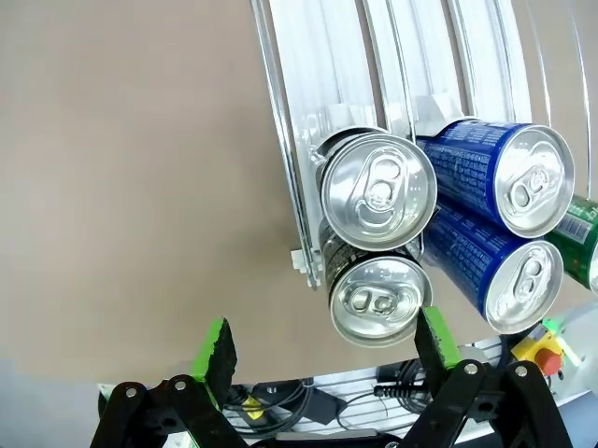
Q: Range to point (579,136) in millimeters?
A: roughly 251 mm
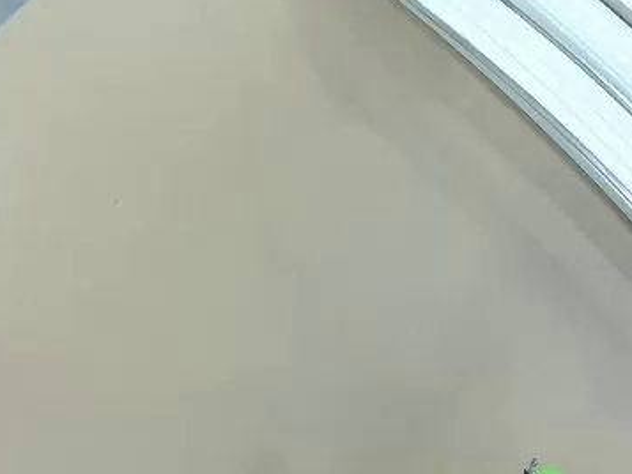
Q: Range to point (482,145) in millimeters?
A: roughly 255 mm
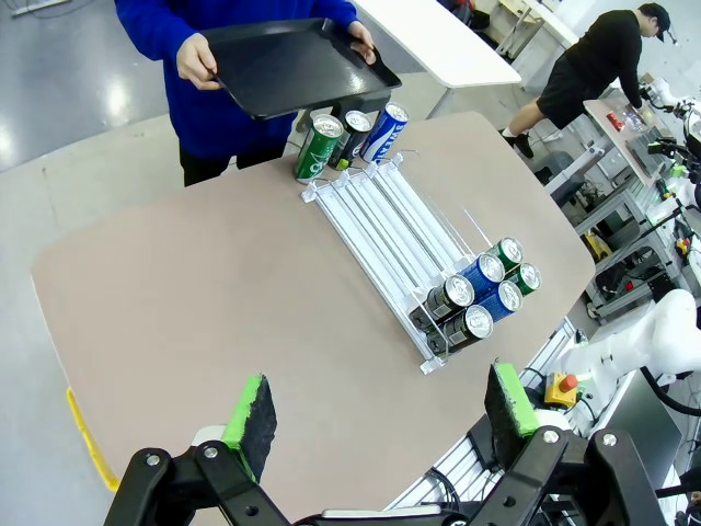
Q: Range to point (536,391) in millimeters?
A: roughly 887 mm
